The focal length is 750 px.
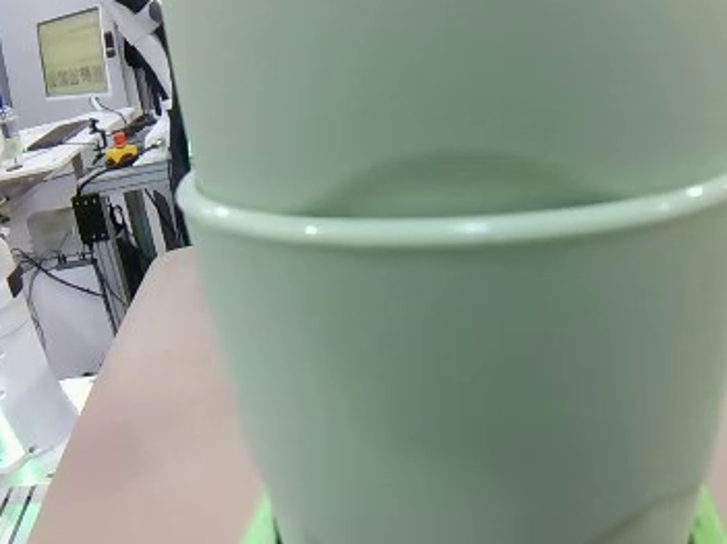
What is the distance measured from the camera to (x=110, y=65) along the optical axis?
3.051m

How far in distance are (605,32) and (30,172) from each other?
2491 mm

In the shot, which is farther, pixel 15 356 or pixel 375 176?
pixel 15 356

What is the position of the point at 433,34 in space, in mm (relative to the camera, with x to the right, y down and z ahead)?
(6, -20, 60)

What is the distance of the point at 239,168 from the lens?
0.074m

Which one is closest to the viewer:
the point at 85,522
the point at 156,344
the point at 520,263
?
the point at 520,263

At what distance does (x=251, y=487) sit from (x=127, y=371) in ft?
0.810

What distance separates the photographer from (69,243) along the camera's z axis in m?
2.529

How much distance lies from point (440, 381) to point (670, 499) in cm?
3.8

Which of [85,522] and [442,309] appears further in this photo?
[85,522]

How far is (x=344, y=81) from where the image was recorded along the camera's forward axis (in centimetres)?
6.4

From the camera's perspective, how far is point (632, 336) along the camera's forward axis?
0.229 feet

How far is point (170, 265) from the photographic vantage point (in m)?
0.940

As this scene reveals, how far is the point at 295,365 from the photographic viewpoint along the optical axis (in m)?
0.078

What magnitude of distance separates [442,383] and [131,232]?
8.896 ft

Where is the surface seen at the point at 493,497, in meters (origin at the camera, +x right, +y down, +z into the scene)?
(0.014, 0.025, 0.077)

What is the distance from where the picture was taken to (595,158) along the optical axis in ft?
0.210

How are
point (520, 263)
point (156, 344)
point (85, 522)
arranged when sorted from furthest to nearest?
1. point (156, 344)
2. point (85, 522)
3. point (520, 263)

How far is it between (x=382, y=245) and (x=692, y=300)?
3.3 cm

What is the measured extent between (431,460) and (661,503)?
0.032m

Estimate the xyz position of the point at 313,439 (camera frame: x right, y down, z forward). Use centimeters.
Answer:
(-0.6, 1.9, 8.2)

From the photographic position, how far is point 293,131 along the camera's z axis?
0.068 metres

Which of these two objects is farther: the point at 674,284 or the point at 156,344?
the point at 156,344
